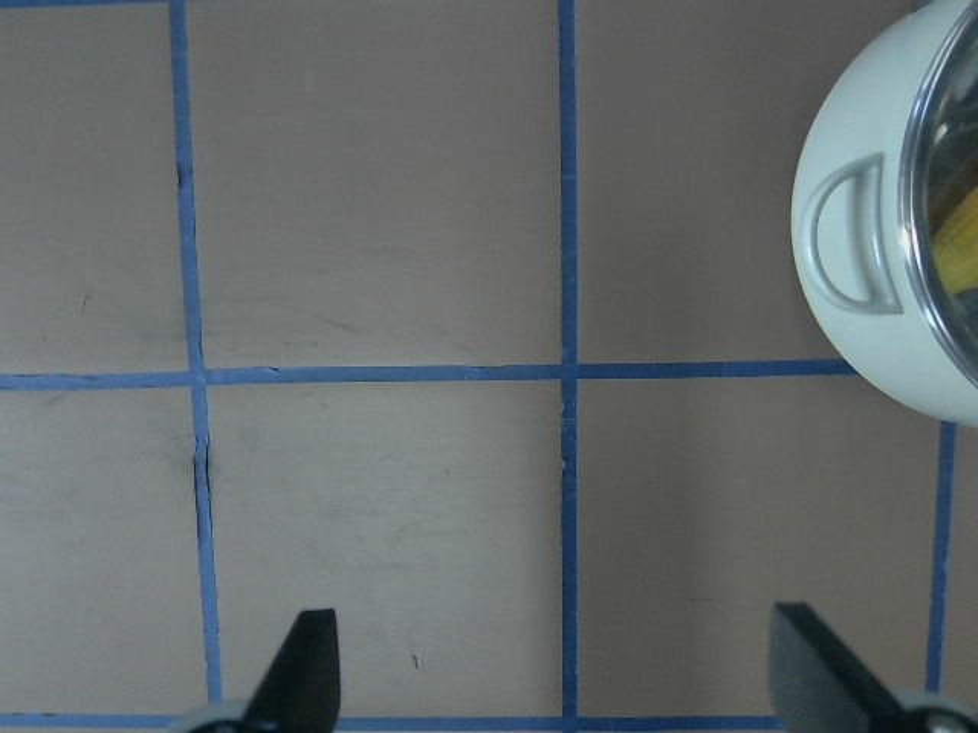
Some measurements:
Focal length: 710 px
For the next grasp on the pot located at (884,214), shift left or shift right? Right, I think.
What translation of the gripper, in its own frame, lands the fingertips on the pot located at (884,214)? Shift 15.8cm to the right, 10.9cm up and 15.9cm forward.
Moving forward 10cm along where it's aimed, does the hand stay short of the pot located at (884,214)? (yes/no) Yes.
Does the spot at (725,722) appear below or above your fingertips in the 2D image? The spot at (725,722) appears below the fingertips in the 2D image.
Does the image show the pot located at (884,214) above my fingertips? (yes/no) Yes.
